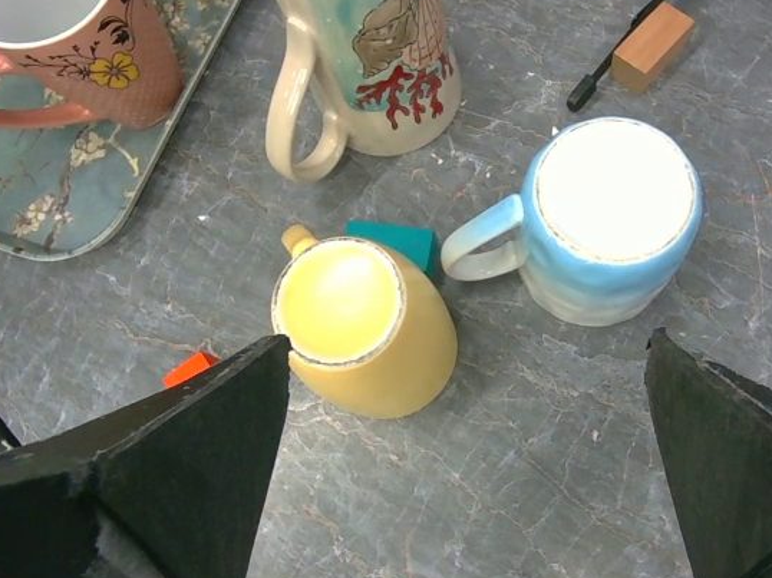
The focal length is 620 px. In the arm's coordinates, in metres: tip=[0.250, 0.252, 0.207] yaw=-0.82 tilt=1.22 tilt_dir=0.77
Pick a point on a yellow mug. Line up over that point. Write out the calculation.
Yellow mug: pixel (363, 321)
Spot straight below the gripper: (491, 428)
Offset right in the image ≈ -0.049 m
Offset up in the image ≈ 0.032 m
Image right, in the arm's axes = (cos(yaw), sin(yaw)) = (cos(-0.82), sin(-0.82)) = (0.682, -0.731)
Image up, in the arm's axes = (-sin(yaw), cos(yaw)) = (0.731, 0.682)
Move = offset right × image right + offset up × image up = -0.049 × (0.682, -0.731) + 0.032 × (0.731, 0.682) = (-0.010, 0.058) m
New position = tip + move = (0.250, 0.252) + (-0.010, 0.058) = (0.240, 0.310) m
Distance to move = √((-0.010)² + 0.058²) = 0.059 m
Lined up to begin with (within 0.02 m)? 0.059 ≥ 0.02, so no
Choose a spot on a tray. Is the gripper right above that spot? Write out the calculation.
Tray: pixel (30, 192)
Spot straight below the gripper: (491, 428)
Offset right in the image ≈ -0.292 m
Offset up in the image ≈ 0.146 m
Image right, in the arm's axes = (cos(yaw), sin(yaw)) = (cos(-0.82), sin(-0.82)) = (0.682, -0.731)
Image up, in the arm's axes = (-sin(yaw), cos(yaw)) = (0.731, 0.682)
Move = offset right × image right + offset up × image up = -0.292 × (0.682, -0.731) + 0.146 × (0.731, 0.682) = (-0.092, 0.313) m
New position = tip + move = (0.250, 0.252) + (-0.092, 0.313) = (0.158, 0.565) m
Distance to move = √((-0.092)² + 0.313²) = 0.326 m
Lined up (within 0.02 m)? 0.326 ≥ 0.02, so no
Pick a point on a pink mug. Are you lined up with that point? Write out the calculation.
Pink mug: pixel (56, 6)
Spot straight below the gripper: (491, 428)
Offset right in the image ≈ -0.233 m
Offset up in the image ≈ 0.216 m
Image right, in the arm's axes = (cos(yaw), sin(yaw)) = (cos(-0.82), sin(-0.82)) = (0.682, -0.731)
Image up, in the arm's axes = (-sin(yaw), cos(yaw)) = (0.731, 0.682)
Move = offset right × image right + offset up × image up = -0.233 × (0.682, -0.731) + 0.216 × (0.731, 0.682) = (-0.001, 0.318) m
New position = tip + move = (0.250, 0.252) + (-0.001, 0.318) = (0.249, 0.570) m
Distance to move = √((-0.001)² + 0.318²) = 0.318 m
Lined up (within 0.02 m)? 0.318 ≥ 0.02, so no
